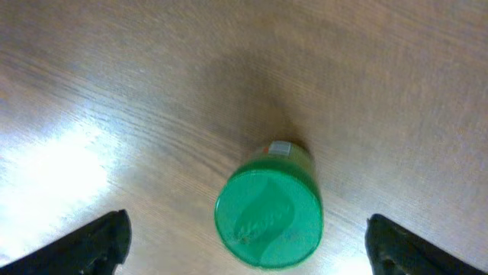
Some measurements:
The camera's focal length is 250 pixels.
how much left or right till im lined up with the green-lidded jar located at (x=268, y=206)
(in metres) 0.016 metres right to line up with the green-lidded jar located at (x=268, y=206).
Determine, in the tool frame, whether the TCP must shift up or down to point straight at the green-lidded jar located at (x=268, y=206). To aim directly at the green-lidded jar located at (x=268, y=206), the end effector must shift, in its own frame, down.
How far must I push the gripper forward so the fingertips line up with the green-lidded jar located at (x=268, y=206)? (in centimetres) About 4.5 centimetres, forward only.
